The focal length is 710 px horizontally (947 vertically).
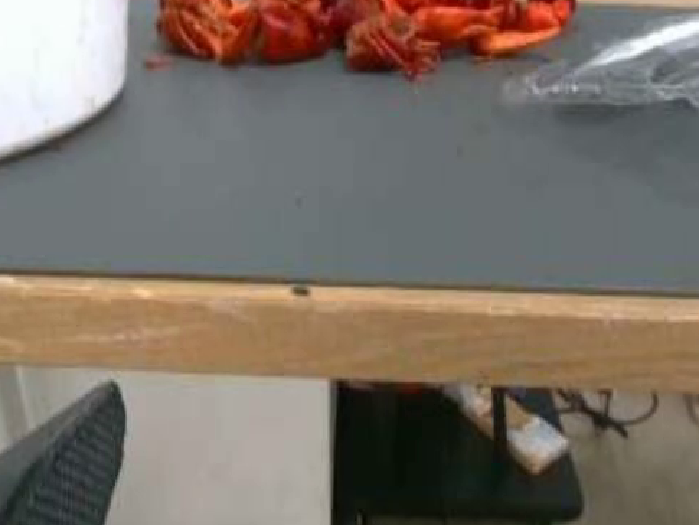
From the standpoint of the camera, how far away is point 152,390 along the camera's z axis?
3.530 ft

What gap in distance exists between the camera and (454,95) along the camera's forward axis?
0.377 meters

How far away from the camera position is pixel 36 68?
287mm

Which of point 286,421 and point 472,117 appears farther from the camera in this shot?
point 286,421

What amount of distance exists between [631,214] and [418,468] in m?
1.021

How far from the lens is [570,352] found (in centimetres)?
22.2

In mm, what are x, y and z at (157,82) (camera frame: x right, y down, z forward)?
(-102, -71, 379)

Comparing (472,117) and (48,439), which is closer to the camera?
(48,439)

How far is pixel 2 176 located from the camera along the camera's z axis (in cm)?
28.1

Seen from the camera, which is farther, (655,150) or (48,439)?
(655,150)

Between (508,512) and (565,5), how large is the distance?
32.80 inches

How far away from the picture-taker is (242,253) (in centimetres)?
23.9

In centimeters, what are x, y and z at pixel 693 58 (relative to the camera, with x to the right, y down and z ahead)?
(17.0, -7.5, 34.9)

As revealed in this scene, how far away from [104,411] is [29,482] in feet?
0.074

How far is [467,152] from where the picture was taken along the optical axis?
0.315 metres

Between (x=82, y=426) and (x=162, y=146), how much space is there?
0.716 feet

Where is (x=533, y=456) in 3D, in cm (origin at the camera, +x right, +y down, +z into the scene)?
(33.1, 26.2, 124.6)

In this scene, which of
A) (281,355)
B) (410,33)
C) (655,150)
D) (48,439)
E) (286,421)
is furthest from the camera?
(286,421)

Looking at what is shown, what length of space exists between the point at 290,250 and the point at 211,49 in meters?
0.205

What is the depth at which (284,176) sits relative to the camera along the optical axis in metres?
0.290

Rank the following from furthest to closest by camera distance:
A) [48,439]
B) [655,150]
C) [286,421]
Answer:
[286,421] → [655,150] → [48,439]

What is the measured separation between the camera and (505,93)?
372mm

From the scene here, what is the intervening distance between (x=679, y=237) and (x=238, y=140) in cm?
18.5
